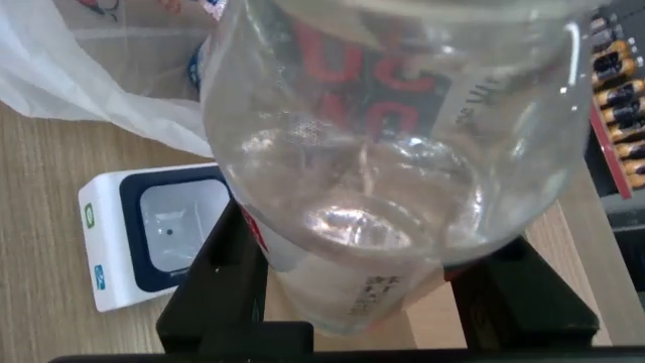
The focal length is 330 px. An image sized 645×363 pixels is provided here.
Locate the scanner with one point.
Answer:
(151,235)

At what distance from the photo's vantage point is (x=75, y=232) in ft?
0.83

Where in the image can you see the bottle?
[393,161]
